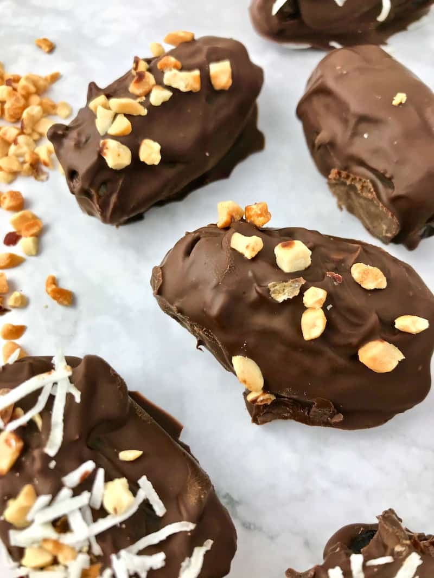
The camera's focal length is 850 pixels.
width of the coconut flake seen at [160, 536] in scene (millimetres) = 2
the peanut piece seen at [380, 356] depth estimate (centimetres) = 16.0
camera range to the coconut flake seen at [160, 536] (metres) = 0.158
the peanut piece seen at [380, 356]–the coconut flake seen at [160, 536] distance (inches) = 2.1
